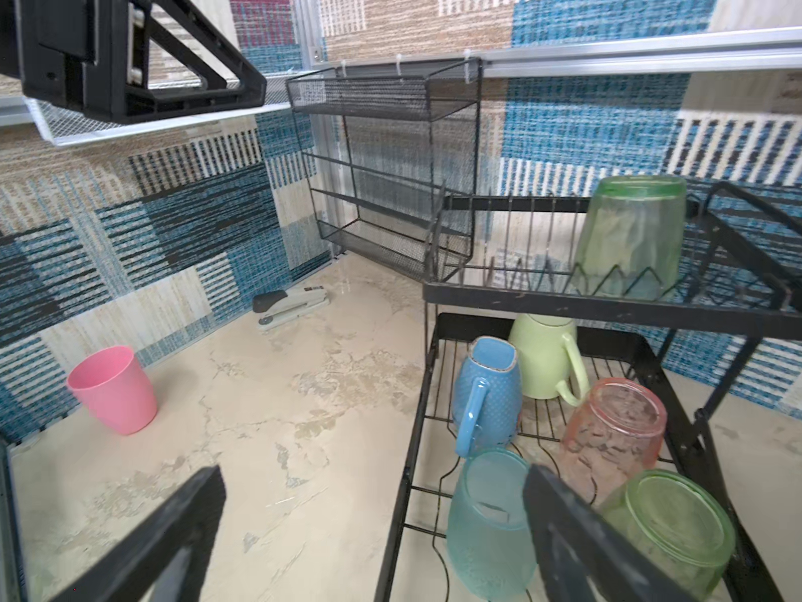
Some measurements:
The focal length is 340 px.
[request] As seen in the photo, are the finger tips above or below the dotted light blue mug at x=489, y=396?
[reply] below
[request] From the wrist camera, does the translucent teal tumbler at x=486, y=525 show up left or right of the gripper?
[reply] right
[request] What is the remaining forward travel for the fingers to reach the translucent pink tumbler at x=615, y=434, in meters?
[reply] approx. 0.172 meters
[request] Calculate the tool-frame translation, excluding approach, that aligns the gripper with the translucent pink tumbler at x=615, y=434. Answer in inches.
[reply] right: 9.0 inches; down: 6.4 inches
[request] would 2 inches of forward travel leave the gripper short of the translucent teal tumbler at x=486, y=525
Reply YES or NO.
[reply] YES
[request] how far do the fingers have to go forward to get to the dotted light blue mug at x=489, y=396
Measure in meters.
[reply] approx. 0.224 meters
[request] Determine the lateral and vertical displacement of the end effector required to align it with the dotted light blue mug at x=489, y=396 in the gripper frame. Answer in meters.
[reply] right: 0.125 meters; down: 0.167 meters
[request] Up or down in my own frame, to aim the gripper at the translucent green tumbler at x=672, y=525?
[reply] down
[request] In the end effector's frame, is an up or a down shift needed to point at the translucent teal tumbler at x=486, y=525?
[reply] down
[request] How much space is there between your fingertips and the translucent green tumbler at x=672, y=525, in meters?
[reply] approx. 0.294 meters
